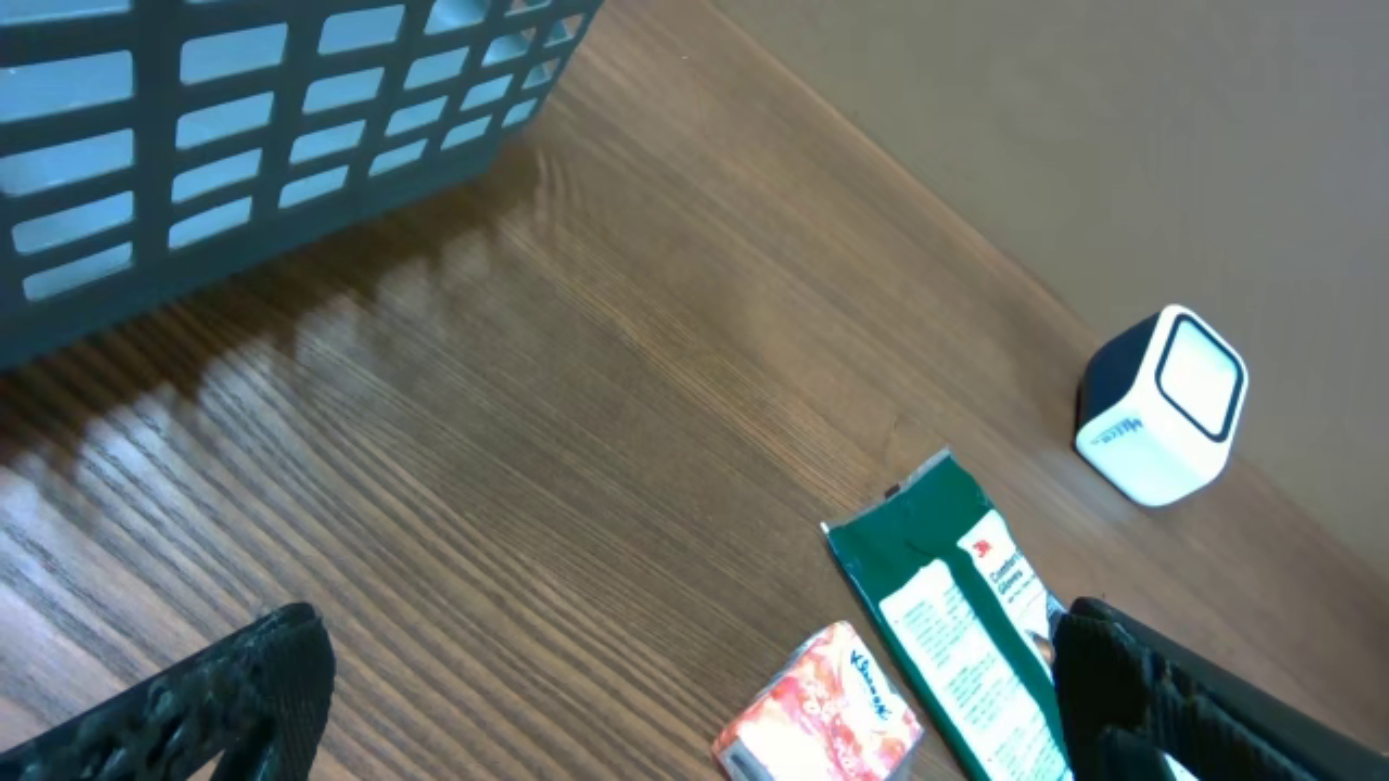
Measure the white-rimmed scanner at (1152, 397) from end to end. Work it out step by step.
Real size ≈ 11.8 cm
Edge pixels: (1103, 348), (1223, 467)
Apparent size = √((1223 - 1103)² + (467 - 348)²) = 169 px
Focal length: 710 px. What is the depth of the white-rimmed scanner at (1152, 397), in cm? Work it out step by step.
Distance = focal length × real size / apparent size = 710 × 11.8 / 169 = 49.6 cm
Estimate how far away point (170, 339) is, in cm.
24.3
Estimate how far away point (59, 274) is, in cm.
20.2
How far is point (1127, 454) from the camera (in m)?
0.494
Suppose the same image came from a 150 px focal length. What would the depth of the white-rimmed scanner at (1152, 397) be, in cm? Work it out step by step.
Distance = focal length × real size / apparent size = 150 × 11.8 / 169 = 10.5 cm
